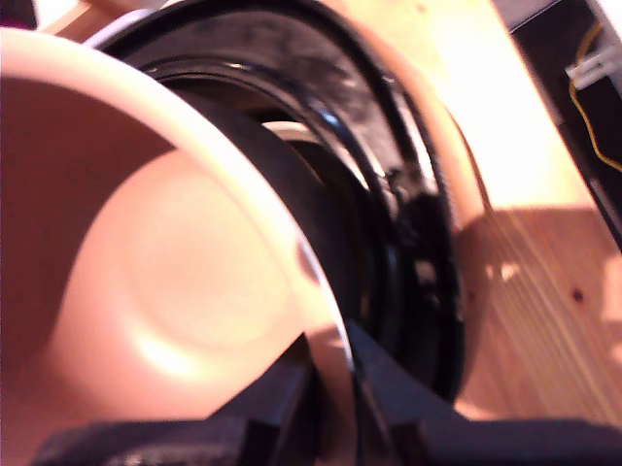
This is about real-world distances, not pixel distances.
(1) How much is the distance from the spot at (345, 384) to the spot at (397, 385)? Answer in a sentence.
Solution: The spot at (345, 384) and the spot at (397, 385) are 14 millimeters apart.
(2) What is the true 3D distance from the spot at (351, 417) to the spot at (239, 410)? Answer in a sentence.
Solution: The spot at (239, 410) lies at a distance from the spot at (351, 417) of about 30 millimeters.
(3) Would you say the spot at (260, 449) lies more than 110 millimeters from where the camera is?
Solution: no
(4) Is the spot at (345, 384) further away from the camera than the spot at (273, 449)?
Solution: yes
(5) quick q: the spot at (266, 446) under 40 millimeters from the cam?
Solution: no
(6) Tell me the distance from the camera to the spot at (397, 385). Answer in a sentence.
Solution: The z-distance from the camera to the spot at (397, 385) is 90 millimeters.
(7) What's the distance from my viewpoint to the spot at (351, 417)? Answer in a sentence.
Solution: The distance from the camera to the spot at (351, 417) is 101 millimeters.
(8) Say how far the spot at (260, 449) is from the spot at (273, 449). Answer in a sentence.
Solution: The Euclidean distance from the spot at (260, 449) to the spot at (273, 449) measures 7 millimeters.
